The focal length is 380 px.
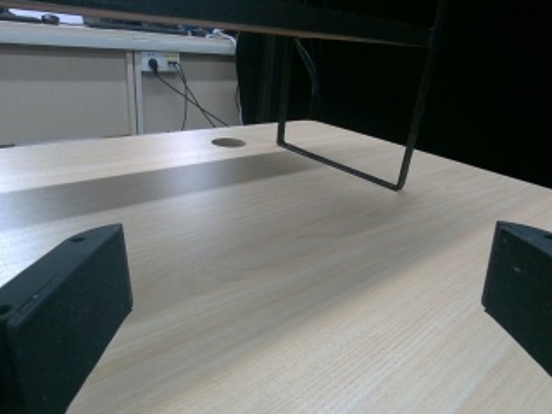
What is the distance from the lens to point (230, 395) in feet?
0.540

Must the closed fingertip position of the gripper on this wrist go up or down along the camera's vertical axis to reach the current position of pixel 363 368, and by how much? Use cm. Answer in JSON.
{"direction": "down", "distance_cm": 7.3}

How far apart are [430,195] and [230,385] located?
34.8 cm

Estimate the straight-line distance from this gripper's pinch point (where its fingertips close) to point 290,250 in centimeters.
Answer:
17.6

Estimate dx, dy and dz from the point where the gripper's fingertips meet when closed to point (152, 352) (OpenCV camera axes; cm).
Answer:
(-7.0, 6.4, 6.9)

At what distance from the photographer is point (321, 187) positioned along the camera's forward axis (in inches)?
16.76

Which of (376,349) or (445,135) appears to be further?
(445,135)

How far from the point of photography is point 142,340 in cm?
18.9

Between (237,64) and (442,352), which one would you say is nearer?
(442,352)

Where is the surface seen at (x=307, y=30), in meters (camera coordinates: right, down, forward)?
(0.023, -0.129, 0.273)

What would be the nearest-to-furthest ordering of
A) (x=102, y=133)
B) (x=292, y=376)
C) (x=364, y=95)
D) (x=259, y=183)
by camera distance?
(x=292, y=376), (x=259, y=183), (x=364, y=95), (x=102, y=133)

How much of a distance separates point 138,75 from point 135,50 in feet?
0.318

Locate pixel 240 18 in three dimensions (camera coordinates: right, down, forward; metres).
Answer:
(-0.022, -0.118, 0.234)

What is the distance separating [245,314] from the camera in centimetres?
21.4

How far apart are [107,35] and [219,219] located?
1.496m

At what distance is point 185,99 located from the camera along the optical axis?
1799mm

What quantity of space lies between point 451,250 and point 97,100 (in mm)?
1602

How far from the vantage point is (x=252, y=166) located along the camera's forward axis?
47.4 centimetres

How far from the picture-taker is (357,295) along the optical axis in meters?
0.241

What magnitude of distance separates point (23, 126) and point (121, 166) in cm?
129.2

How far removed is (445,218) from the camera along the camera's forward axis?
379 millimetres

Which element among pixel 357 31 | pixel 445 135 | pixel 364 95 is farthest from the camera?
pixel 364 95

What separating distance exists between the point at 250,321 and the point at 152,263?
0.086m

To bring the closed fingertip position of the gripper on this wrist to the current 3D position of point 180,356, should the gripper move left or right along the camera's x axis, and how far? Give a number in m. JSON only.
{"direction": "left", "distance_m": 0.056}

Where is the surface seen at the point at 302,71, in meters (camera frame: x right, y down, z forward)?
(0.112, -0.569, 1.574)

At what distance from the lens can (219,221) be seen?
0.321 metres
